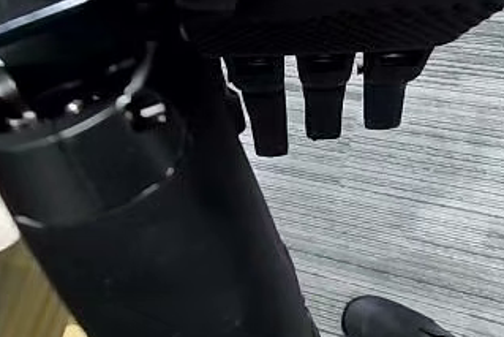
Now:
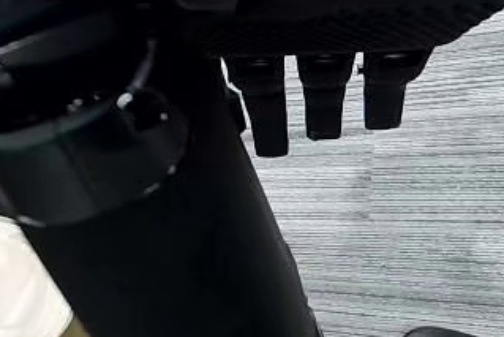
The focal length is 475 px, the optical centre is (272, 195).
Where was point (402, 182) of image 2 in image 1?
[378, 154]
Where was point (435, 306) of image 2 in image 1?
[385, 278]
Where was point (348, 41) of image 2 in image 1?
on the gripper
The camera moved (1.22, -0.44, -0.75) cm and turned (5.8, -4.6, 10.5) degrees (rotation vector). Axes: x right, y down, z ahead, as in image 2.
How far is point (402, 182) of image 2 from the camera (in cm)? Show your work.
Match in image 1: (378, 154)
Lens distortion: small
Without the rotation = (378, 154) rotated by (-5.8, 4.6, -10.5) degrees = (413, 179)
Shift in x = 413 - 402 = 11 px
Pixels from centre = 413 - 272 = 141 px
Depth = (focal length * move right - pixels from centre * move ahead) / shift = (475 * 1.22 - 141 * (-0.75)) / 11 = (579.5 - (-105.75)) / 11 = 685.25 / 11 = 62.3 cm
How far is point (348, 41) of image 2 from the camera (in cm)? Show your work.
Match in image 1: it moves with the camera, so can't triangulate
Estimated depth ~ 7.1 cm
